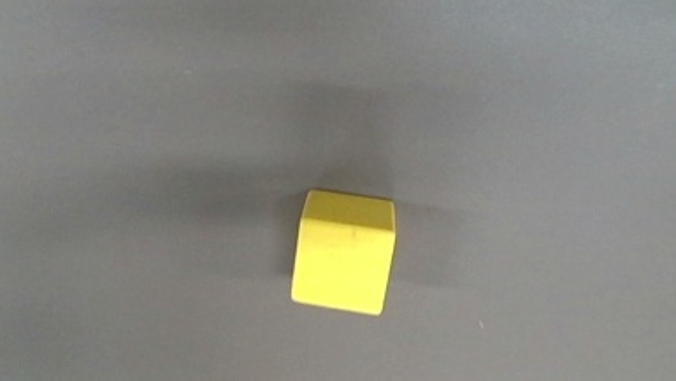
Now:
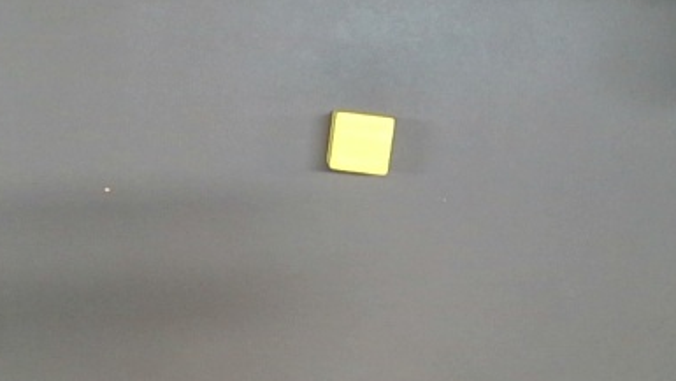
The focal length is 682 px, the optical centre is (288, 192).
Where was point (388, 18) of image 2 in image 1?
[396, 48]
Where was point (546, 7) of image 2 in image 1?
[674, 32]
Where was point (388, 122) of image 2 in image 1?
[387, 233]
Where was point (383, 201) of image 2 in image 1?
[382, 320]
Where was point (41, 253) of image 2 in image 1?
out of view
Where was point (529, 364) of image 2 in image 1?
out of view
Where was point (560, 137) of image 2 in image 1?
[674, 242]
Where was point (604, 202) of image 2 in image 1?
out of view
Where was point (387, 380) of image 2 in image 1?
out of view
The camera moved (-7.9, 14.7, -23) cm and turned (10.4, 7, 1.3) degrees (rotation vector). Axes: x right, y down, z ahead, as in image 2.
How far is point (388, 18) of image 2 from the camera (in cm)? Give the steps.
Match in image 1: (396, 48)
Lens distortion: small
Without the rotation = (396, 48) rotated by (-10.4, -7, -1.3) degrees = (308, 174)
Parallax in y = 174 - 18 = 156 px
Pixels from centre = 174 - 192 = -18 px
Depth = (focal length · move down - pixels from centre · move ahead) / parallax = (682 · 14.7 - (-18) · (-23)) / 156 = (10025.4 - 414) / 156 = 9611.4 / 156 = 61.6 cm
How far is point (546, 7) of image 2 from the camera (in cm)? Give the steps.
Match in image 1: (674, 32)
Lens distortion: small
Without the rotation = (674, 32) rotated by (-10.4, -7, -1.3) degrees = (560, 157)
Parallax in y = 157 - 7 = 150 px
Pixels from centre = 157 - 192 = -35 px
Depth = (focal length · move down - pixels from centre · move ahead) / parallax = (682 · 14.7 - (-35) · (-23)) / 150 = (10025.4 - 805) / 150 = 9220.4 / 150 = 61.5 cm
